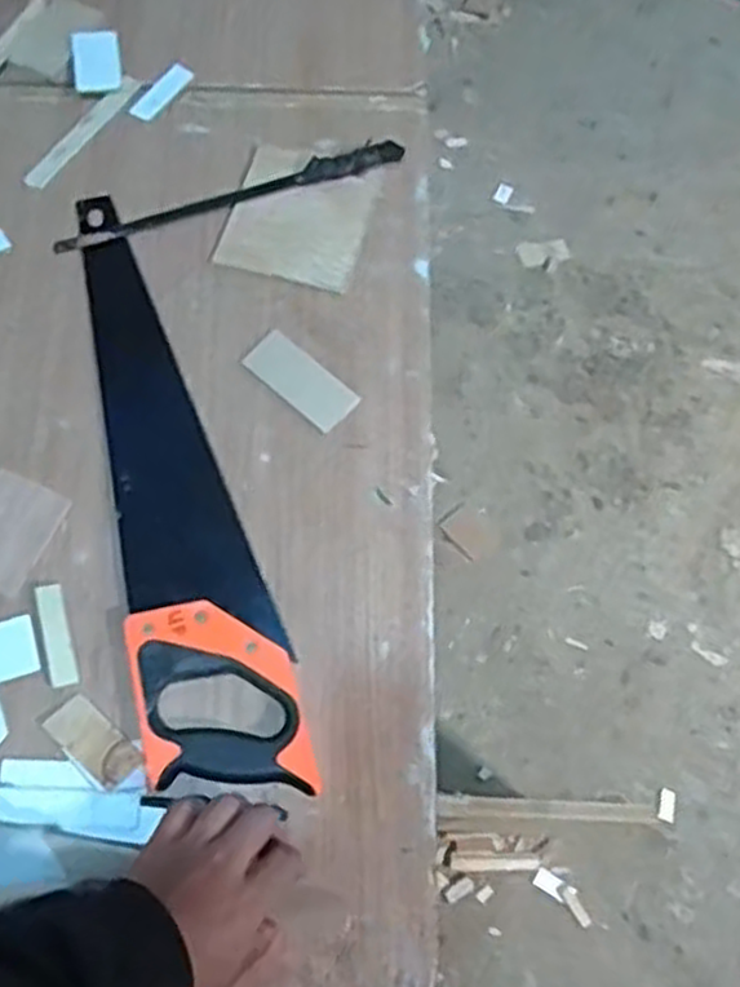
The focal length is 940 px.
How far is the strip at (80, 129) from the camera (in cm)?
86.4
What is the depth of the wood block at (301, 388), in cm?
76.6
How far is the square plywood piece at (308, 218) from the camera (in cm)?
81.8
